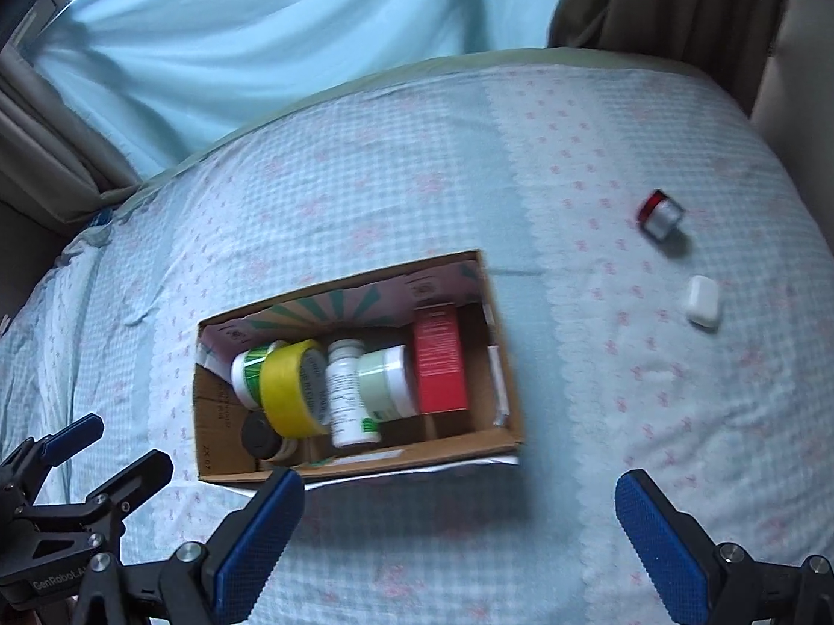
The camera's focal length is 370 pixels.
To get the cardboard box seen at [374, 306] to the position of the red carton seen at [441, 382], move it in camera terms 6.6 cm to the right, 7.2 cm down and 1.5 cm back.
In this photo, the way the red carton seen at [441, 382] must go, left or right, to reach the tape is left.
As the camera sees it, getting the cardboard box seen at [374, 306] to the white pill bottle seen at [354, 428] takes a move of 1.5 cm to the left, 11.5 cm down and 1.7 cm back.
